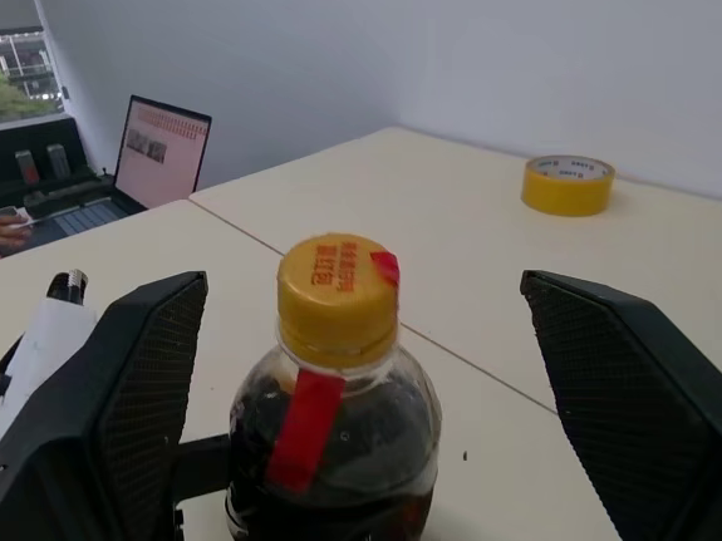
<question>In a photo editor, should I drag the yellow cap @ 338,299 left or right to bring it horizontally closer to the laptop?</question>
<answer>left</answer>
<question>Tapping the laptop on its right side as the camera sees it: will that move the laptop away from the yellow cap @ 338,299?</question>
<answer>yes</answer>
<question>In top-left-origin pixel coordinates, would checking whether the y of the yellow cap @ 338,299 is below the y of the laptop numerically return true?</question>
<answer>no</answer>
